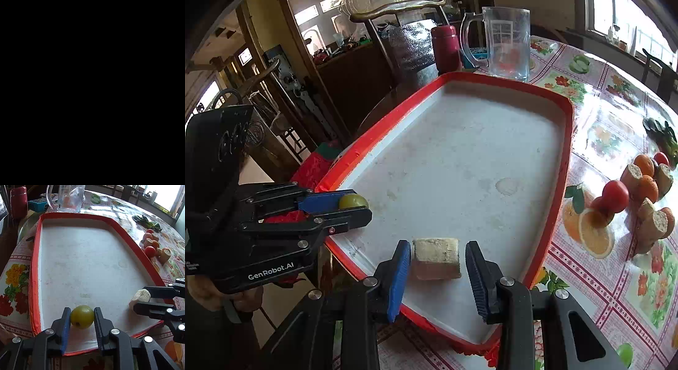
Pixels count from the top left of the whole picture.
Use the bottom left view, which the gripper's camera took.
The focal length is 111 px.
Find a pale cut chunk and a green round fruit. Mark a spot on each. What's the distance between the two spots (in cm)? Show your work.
Pale cut chunk: pixel (140, 296), depth ≈ 13.6 cm
Green round fruit: pixel (81, 316), depth ≈ 10.5 cm
Offset across the image ≈ 8.2 cm
Depth offset = 13.6 − 10.5 = 3.1 cm
Straight-line distance = √(offset across the image² + depth offset²) = √(8.2² + 3.1²) = 8.8 cm
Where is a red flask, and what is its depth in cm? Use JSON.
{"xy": [19, 201], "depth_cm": 28.2}
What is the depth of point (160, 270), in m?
0.232
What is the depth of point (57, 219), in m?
0.259
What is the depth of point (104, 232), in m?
0.272
